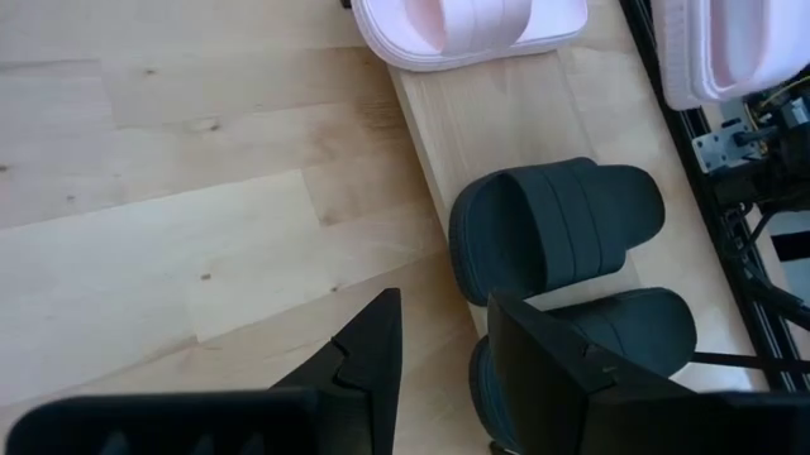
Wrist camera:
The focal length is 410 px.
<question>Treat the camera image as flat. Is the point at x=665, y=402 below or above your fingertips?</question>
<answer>Below.</answer>
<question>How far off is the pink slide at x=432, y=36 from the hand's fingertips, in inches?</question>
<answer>9.2 in.</answer>
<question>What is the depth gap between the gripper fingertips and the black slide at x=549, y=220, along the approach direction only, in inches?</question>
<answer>6.5 in.</answer>
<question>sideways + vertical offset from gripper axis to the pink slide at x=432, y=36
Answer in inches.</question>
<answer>Right 0.2 in / up 3.4 in.</answer>
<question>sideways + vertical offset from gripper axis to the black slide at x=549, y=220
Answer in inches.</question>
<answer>Right 3.3 in / down 1.2 in.</answer>
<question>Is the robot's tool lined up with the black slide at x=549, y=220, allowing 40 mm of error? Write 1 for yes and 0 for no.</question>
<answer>0</answer>
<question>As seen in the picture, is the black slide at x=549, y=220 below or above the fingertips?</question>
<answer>Above.</answer>
